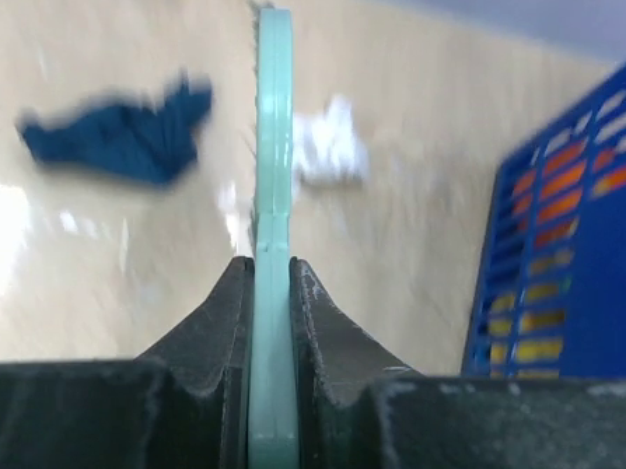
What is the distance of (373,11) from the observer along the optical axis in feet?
1.285

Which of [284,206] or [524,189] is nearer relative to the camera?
[284,206]

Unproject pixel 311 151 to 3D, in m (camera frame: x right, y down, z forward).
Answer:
(-0.001, -0.050, 0.333)

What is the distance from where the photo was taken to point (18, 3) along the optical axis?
0.310m

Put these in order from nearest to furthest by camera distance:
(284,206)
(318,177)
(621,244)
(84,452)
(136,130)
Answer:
1. (84,452)
2. (284,206)
3. (621,244)
4. (136,130)
5. (318,177)

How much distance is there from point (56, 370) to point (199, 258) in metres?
0.283

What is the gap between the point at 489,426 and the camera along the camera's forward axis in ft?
0.111

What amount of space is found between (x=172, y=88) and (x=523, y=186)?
220mm

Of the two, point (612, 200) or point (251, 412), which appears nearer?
point (251, 412)

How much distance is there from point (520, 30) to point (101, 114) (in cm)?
34.4

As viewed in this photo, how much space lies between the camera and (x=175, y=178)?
0.312 metres

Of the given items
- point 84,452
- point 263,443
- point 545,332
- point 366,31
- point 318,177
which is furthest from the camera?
point 366,31

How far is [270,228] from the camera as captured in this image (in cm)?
12.9

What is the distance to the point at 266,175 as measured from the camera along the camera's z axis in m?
0.135

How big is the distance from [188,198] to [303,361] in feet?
0.779

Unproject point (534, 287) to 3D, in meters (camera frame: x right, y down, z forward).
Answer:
(0.117, 0.028, 0.302)

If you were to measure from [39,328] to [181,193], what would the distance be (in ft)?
0.342

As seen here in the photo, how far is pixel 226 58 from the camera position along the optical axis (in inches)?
13.60

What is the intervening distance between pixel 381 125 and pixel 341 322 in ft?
0.937

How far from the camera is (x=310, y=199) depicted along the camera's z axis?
34.2 centimetres

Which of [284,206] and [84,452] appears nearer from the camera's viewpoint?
[84,452]

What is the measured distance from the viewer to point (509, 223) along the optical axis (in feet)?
1.140

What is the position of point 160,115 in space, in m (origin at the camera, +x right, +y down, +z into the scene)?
(-0.086, -0.067, 0.301)
